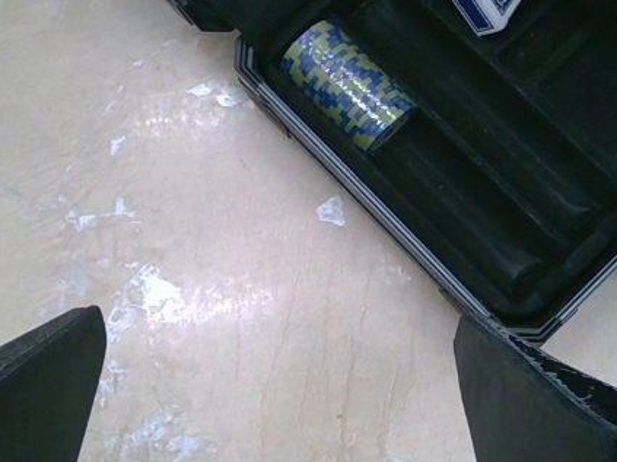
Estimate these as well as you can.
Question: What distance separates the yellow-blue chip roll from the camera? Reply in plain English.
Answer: Around 0.324 m.

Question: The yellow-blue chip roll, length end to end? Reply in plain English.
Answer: It's about 0.070 m long.

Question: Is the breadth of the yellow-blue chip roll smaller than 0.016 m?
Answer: No

